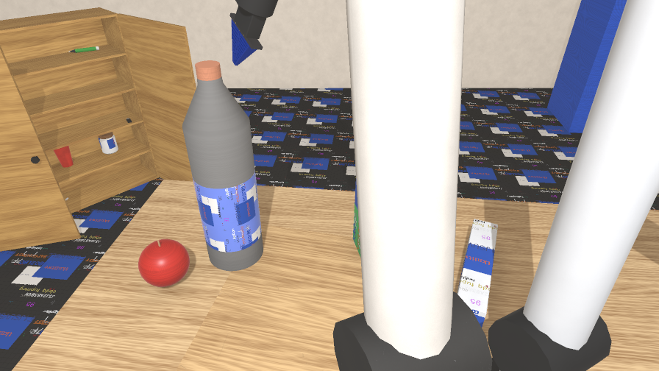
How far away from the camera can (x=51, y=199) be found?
1.667 meters

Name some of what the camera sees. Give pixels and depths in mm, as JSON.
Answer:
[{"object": "box", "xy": [478, 268], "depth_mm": 593}, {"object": "bottle", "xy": [223, 171], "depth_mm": 548}]

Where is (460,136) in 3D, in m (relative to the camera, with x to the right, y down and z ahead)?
(0.839, -0.312, 2.647)

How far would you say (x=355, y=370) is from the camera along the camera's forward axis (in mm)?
312

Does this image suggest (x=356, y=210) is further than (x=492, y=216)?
No

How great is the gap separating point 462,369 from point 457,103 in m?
0.191

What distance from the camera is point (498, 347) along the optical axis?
0.409m

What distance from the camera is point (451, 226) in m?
0.264

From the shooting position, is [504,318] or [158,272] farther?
[158,272]

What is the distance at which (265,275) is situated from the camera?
0.640 m

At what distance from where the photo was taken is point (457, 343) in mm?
300

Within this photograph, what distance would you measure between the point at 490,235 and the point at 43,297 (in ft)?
5.266

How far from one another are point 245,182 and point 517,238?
476 millimetres

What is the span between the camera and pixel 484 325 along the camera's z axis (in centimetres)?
56.7

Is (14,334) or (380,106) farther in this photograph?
(14,334)

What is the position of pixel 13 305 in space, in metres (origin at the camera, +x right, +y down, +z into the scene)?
(-1.138, 0.433, 1.493)

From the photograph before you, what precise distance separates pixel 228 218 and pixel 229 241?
0.044 m

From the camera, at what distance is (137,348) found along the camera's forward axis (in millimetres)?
533
